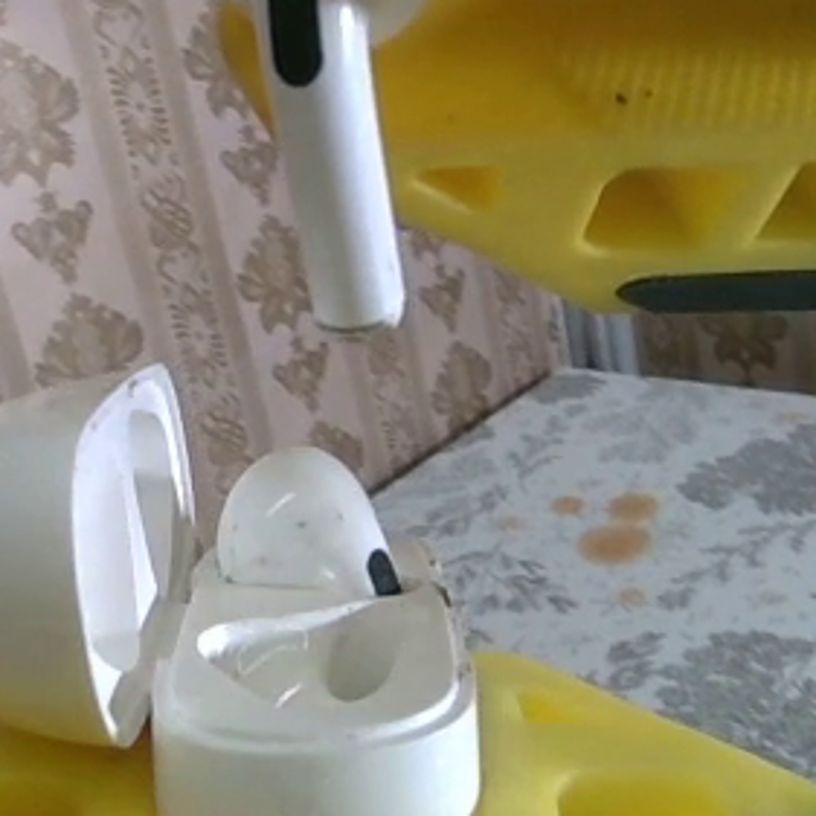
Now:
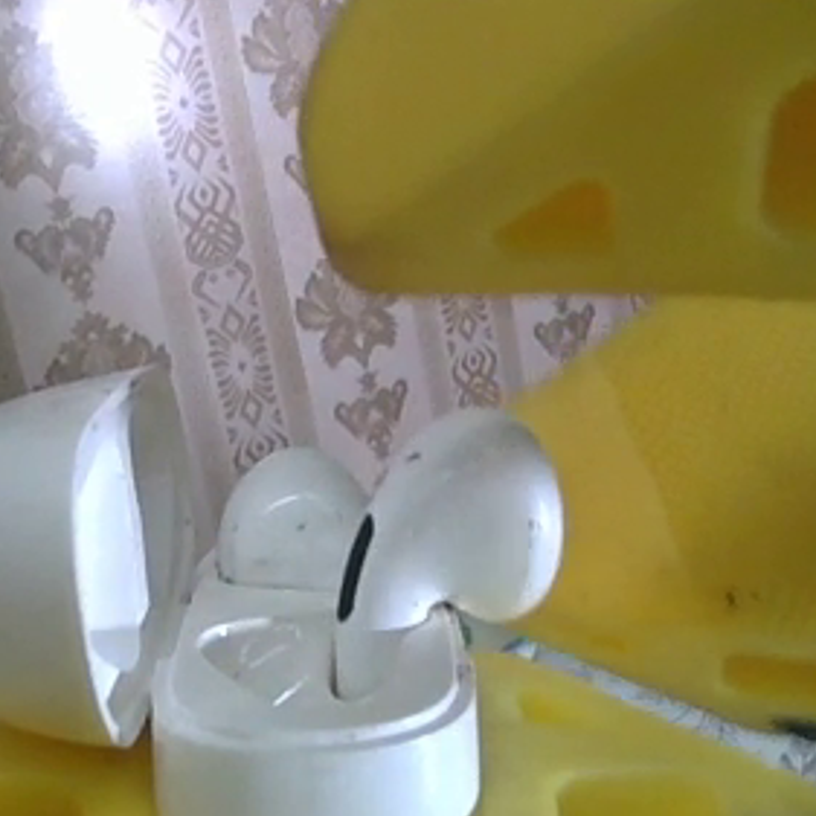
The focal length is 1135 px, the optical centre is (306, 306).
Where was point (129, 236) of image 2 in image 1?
out of view
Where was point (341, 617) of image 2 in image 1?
moved
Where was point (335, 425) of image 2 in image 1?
hidden
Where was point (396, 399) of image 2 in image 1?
hidden
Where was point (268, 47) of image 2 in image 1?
out of view
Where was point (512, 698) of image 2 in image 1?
moved
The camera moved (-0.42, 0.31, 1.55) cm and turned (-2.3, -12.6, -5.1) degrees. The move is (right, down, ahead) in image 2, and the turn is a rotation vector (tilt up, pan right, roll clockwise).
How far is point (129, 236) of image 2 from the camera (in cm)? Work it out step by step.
Same point in image 1: out of view, so can't triangulate
Depth by eye ≈ 53.9 cm
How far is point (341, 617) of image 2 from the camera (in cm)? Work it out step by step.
Same point in image 1: it moved, so can't triangulate
Depth by eye ≈ 7.3 cm
